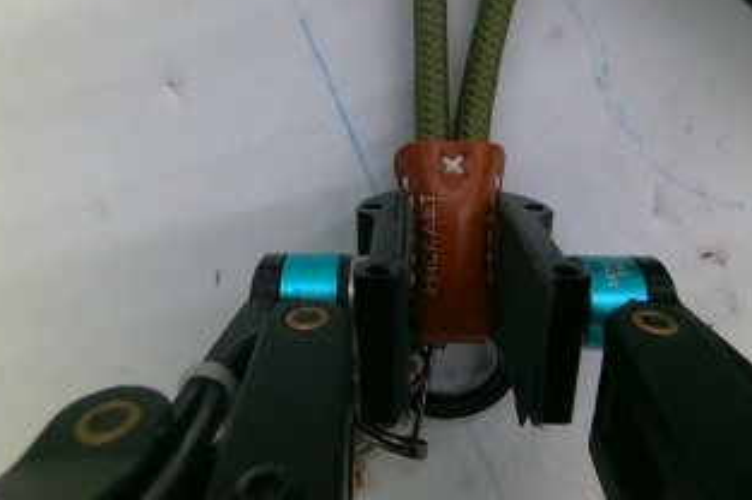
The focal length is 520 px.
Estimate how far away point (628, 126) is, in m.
0.109
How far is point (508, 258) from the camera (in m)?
0.080
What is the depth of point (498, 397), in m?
0.112
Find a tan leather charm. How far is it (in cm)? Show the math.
Location: (450, 171)
Endpoints: (449, 143), (449, 342)
Span in pixels = 342 - 143 = 199 px
Physical span ≈ 3.3 cm
Distance = focal length * physical span / span in pixels = 520 * 3.3 / 199 = 8.6 cm
